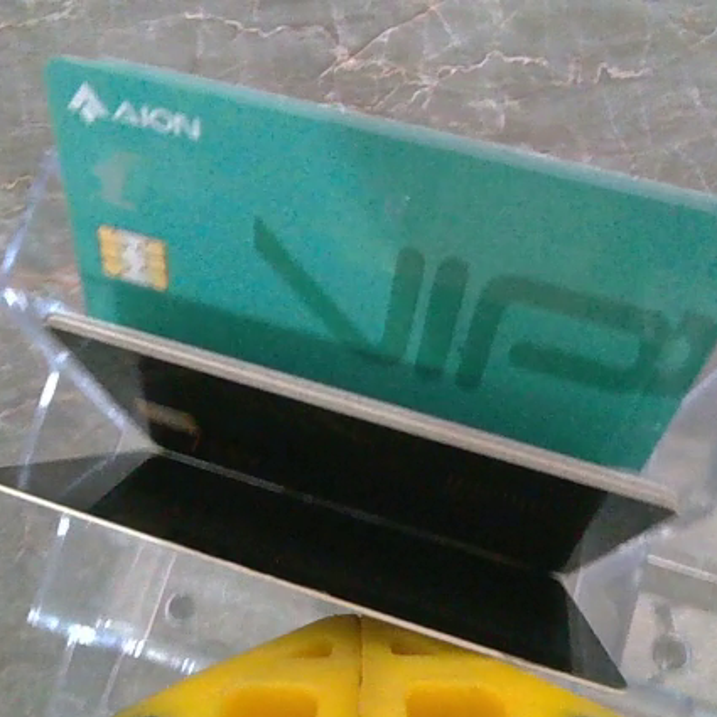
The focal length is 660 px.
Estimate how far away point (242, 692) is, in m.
0.071
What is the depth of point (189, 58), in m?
0.215
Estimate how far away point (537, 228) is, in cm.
7.7
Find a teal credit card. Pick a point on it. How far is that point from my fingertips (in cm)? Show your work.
Where the fingertips would meet: at (367, 647), depth ≈ 9.3 cm
Teal credit card: at (513, 294), depth ≈ 8.2 cm
Ahead = object depth - fingertip depth = 8.2 - 9.3 = -1.1 cm
Right of the fingertips ≈ 1.8 cm
Down from the fingertips ≈ -4.8 cm
Straight-line distance = sqrt(ahead^2 + right^2 + down^2) = sqrt((-1.1)^2 + 1.8^2 + (-4.8)^2) = 5.2 cm
